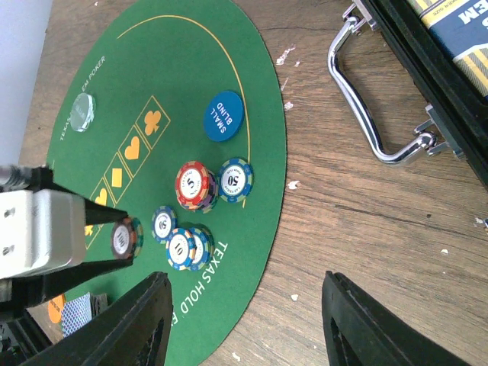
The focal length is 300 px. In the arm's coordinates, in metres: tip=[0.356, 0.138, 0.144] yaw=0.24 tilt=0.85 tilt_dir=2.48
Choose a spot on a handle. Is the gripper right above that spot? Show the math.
Handle: at (425, 140)
Going straight down, the gripper lands at: (360, 265)
Gap right in the image ≈ 0.047 m
Gap up in the image ≈ 0.071 m
Image right, in the arm's axes = (cos(yaw), sin(yaw)) = (cos(0.24), sin(0.24)) = (0.971, 0.238)
Image up, in the arm's axes = (-sin(yaw), cos(yaw)) = (-0.238, 0.971)
Move = gap right × image right + gap up × image up = 0.047 × (0.971, 0.238) + 0.071 × (-0.238, 0.971) = (0.029, 0.080) m
Target = tip + move = (0.356, 0.138) + (0.029, 0.080) = (0.385, 0.218) m
Length of the move = √(0.029² + 0.080²) = 0.085 m
Lined up (within 0.02 m)? 0.085 ≥ 0.02, so no
